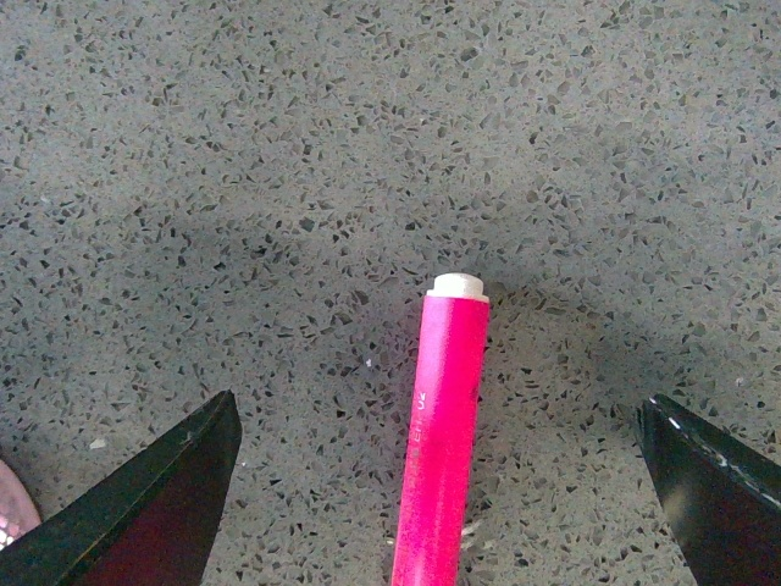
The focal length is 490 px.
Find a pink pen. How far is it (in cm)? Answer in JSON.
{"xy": [454, 324], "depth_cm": 10.6}
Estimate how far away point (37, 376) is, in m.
0.128
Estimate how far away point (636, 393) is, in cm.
11.6
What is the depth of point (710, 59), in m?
0.119
